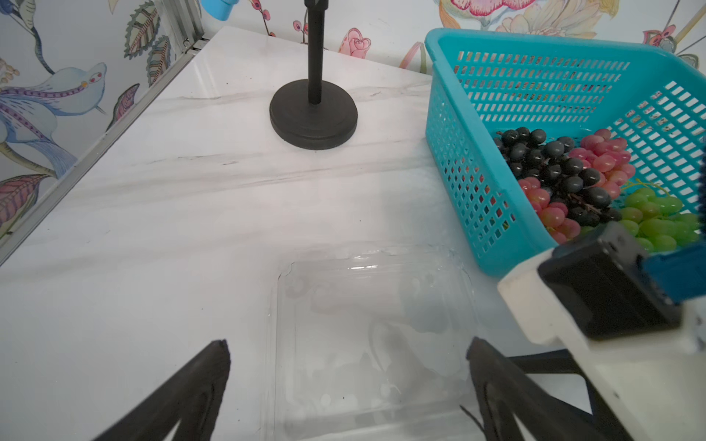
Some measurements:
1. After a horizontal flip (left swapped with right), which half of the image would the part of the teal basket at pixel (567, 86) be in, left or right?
left
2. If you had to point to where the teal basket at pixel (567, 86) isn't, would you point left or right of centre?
left
